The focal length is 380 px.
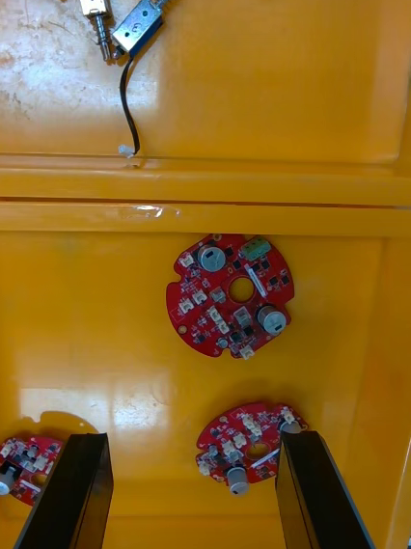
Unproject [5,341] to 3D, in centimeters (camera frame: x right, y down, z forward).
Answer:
(-15.0, 5.0, 28.0)

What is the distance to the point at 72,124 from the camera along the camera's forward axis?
237 mm

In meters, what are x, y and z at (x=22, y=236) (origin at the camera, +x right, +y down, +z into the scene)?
(-0.125, -0.026, 0.256)

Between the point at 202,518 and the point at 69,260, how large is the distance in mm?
258

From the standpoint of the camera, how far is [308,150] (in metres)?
0.25

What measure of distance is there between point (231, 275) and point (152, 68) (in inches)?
5.57

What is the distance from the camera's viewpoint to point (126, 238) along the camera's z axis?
25.9 cm

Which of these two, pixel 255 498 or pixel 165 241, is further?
pixel 255 498

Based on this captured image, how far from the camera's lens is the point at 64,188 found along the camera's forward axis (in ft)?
0.61

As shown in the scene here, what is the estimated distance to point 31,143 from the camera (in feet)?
0.78

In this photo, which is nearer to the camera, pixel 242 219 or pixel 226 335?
pixel 242 219

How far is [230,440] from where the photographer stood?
0.984ft

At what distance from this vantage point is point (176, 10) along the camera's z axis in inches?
8.64

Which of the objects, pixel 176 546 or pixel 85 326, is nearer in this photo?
pixel 85 326

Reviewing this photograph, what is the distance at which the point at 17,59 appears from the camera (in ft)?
0.73

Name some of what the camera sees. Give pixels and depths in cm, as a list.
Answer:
- yellow bin (91,352): 28.5 cm

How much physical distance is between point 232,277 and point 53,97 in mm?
163

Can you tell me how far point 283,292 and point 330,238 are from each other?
0.05m
